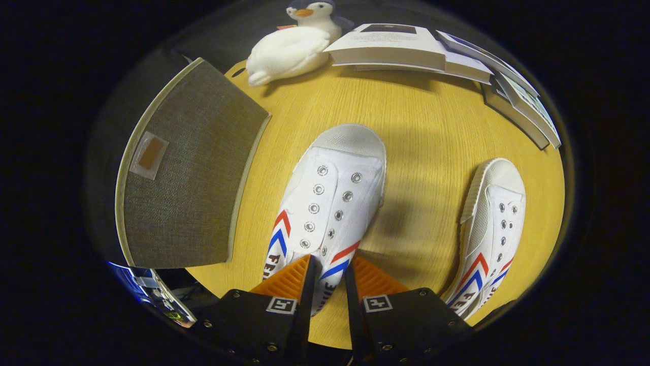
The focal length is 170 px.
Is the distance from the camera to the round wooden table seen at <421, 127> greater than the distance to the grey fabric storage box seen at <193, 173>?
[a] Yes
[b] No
[a] Yes
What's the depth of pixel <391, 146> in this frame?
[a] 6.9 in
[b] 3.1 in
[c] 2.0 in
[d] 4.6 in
[a] 6.9 in
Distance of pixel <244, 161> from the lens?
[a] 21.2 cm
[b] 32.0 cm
[a] 21.2 cm
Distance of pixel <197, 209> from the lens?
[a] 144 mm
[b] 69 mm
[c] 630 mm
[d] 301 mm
[a] 144 mm
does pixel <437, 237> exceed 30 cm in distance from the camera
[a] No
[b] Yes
[a] No
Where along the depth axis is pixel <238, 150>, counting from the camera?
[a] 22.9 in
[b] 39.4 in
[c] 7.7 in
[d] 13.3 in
[c] 7.7 in
